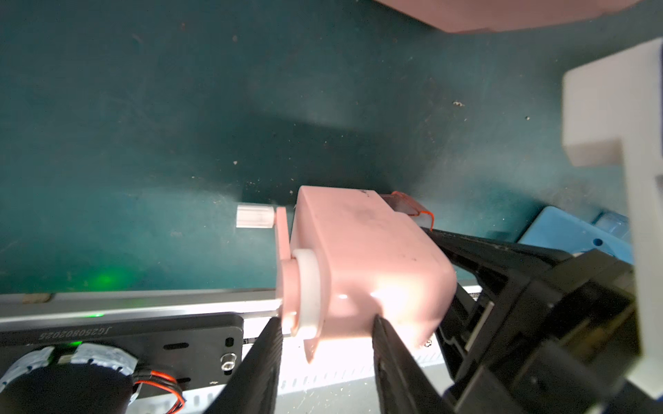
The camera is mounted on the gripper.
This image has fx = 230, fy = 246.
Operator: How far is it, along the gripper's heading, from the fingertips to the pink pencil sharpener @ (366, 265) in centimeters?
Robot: 0.6 cm
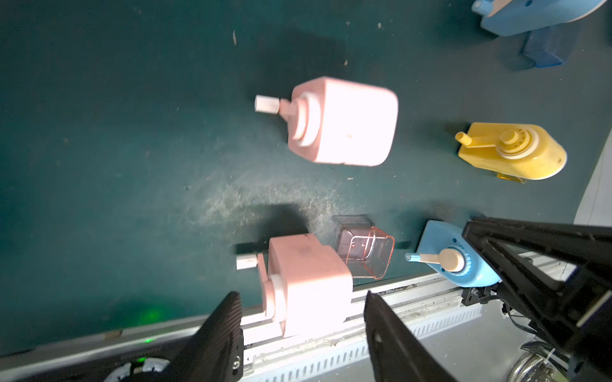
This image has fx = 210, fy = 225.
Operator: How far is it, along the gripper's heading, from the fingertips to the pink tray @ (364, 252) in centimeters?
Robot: 15.5 cm
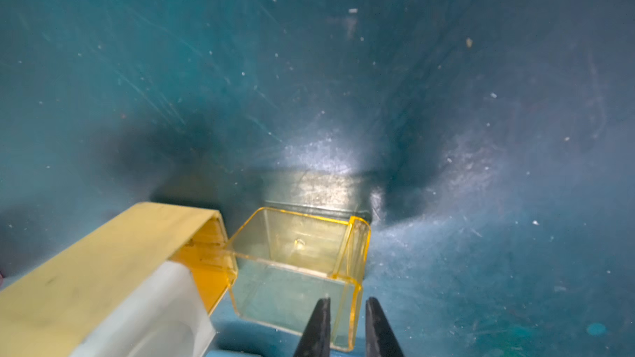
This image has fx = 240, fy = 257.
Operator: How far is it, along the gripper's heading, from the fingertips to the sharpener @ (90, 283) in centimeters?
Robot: 0.5 cm
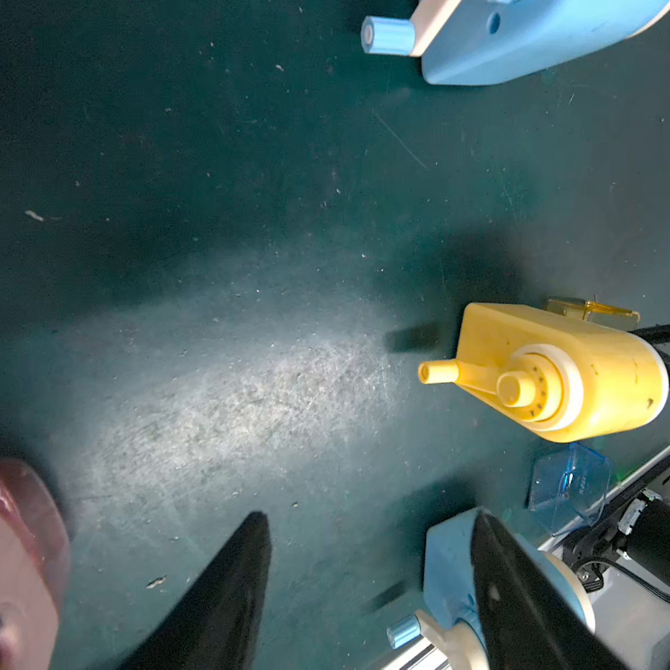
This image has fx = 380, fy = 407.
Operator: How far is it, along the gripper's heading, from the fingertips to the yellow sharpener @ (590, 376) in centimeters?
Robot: 6.5 cm
